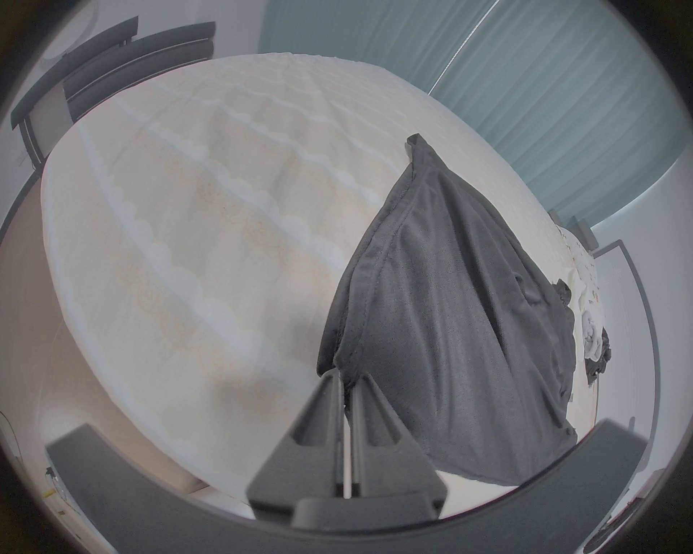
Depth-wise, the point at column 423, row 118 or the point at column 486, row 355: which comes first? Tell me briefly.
The point at column 486, row 355 is in front.
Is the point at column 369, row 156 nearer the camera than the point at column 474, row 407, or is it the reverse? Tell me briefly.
That's the point at column 474, row 407.
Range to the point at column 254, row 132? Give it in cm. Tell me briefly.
Roughly 15.1 centimeters.
